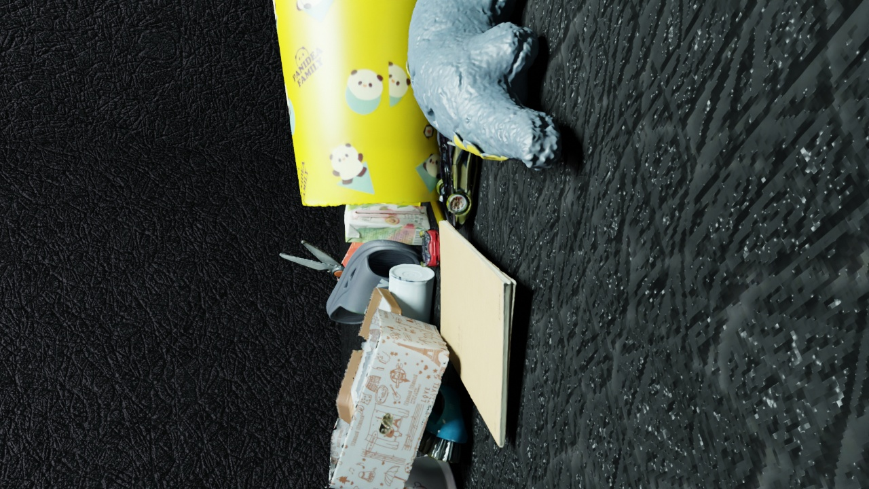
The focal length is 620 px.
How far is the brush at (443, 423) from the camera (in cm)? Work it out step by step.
Edge pixels: (454, 389), (430, 457)
Real size parallel to the image plane ~ 8.3 cm
Size in pixels = sqrt((454 - 430)**2 + (457 - 389)**2) = 72 px
Distance = focal length * real size / size in pixels = 620 * 8.3 / 72 = 71.5 cm
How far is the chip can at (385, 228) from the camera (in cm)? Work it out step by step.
Edge pixels: (344, 228), (429, 228)
Real size parallel to the image plane ~ 14.3 cm
Size in pixels = 429 - 344 = 85 px
Distance = focal length * real size / size in pixels = 620 * 14.3 / 85 = 104.3 cm
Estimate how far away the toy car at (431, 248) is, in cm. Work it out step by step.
Edge pixels: (430, 229), (431, 267)
Real size parallel to the image plane ~ 4.9 cm
Size in pixels = sqrt((431 - 430)**2 + (267 - 229)**2) = 38 px
Distance = focal length * real size / size in pixels = 620 * 4.9 / 38 = 79.9 cm
